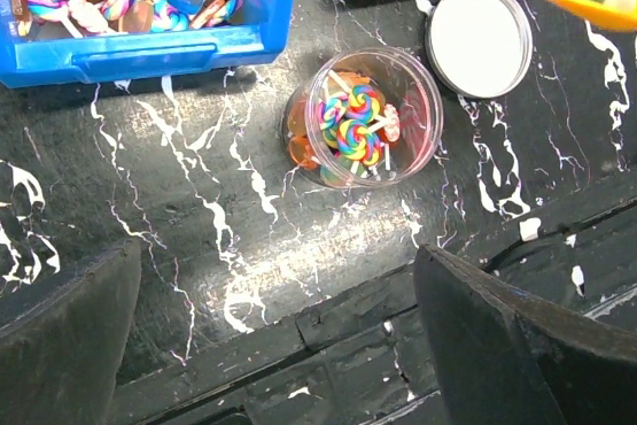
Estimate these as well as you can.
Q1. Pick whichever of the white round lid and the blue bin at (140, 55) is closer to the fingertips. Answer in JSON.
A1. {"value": "blue bin"}

